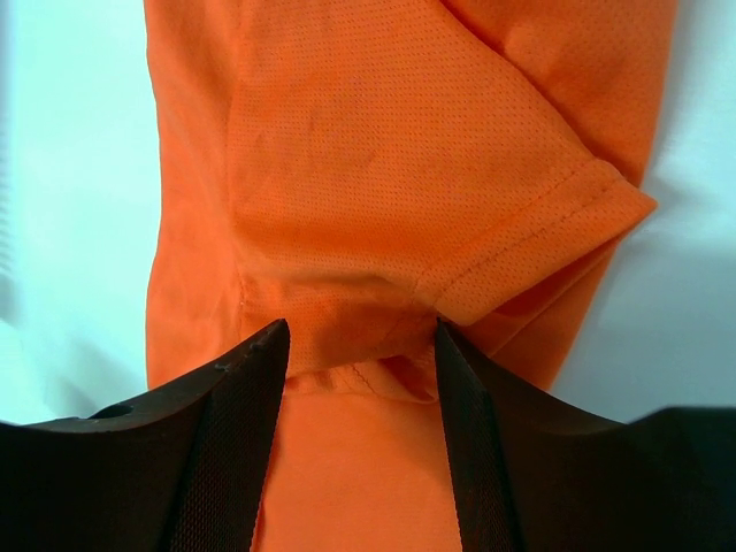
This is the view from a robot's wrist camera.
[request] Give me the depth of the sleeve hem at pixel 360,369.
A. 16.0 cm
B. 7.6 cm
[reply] A.
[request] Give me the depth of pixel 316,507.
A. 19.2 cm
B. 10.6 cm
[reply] A.
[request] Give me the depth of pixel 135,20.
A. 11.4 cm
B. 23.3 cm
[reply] B.
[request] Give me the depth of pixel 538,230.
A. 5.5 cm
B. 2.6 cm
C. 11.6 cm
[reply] C.
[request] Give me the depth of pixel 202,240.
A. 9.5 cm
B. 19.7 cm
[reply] B.
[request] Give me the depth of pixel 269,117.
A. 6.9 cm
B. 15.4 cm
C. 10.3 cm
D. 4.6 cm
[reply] B.
